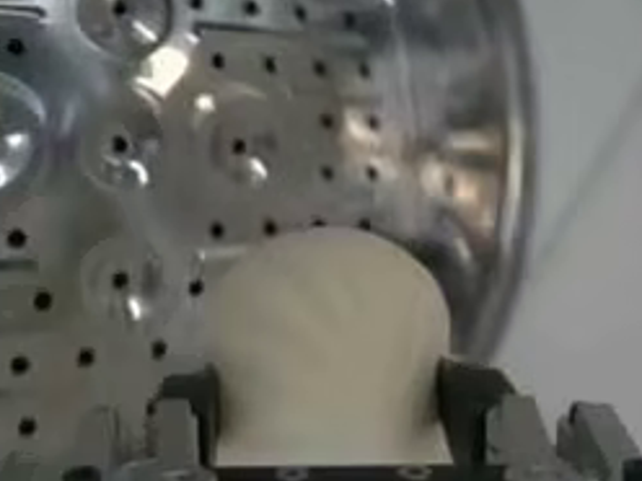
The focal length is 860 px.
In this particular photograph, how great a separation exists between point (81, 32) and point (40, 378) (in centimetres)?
12.9

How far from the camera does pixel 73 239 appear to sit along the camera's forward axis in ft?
1.036

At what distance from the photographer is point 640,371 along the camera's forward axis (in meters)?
0.541

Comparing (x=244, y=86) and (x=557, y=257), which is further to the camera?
(x=557, y=257)

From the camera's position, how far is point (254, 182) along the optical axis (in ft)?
1.147

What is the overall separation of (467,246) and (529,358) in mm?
270

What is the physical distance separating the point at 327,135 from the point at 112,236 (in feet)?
0.330

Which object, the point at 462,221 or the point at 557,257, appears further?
the point at 557,257

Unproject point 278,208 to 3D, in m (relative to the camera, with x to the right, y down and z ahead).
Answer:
(-0.018, -0.014, 0.353)

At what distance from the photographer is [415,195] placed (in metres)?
0.371

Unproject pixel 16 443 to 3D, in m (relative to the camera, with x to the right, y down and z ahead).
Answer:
(-0.112, 0.074, 0.312)

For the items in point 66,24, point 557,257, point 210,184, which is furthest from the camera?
point 557,257

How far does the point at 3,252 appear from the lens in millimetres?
303

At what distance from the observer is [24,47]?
30.1 centimetres

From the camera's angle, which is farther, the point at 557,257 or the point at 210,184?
the point at 557,257

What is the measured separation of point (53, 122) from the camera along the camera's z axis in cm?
30.8

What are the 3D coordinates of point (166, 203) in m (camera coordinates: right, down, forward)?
(-0.061, -0.015, 0.333)

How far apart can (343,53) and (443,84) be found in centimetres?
4.5

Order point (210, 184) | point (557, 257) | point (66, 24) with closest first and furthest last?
point (66, 24) → point (210, 184) → point (557, 257)

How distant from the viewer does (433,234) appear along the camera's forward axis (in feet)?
1.203

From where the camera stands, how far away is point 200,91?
1.100ft

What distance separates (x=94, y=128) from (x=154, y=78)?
1.21 inches

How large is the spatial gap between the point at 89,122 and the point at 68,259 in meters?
0.052
